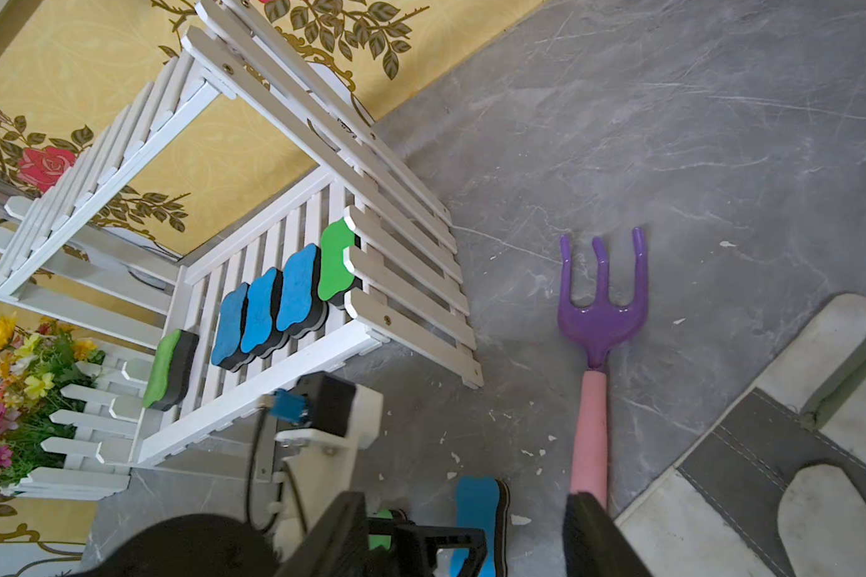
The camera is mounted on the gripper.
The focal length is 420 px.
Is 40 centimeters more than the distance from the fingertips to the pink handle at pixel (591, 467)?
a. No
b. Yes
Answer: b. Yes
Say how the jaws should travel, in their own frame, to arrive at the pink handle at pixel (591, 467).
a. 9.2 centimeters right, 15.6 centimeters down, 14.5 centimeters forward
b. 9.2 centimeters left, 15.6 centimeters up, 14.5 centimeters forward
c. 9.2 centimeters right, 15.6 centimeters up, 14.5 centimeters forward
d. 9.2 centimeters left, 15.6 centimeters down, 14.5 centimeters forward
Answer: a. 9.2 centimeters right, 15.6 centimeters down, 14.5 centimeters forward
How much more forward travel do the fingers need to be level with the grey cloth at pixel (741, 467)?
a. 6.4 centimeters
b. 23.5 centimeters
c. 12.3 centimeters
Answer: c. 12.3 centimeters
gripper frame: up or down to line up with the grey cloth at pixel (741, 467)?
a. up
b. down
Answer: b. down
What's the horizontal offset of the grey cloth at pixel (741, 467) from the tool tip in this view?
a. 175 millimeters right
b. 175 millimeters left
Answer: a. 175 millimeters right
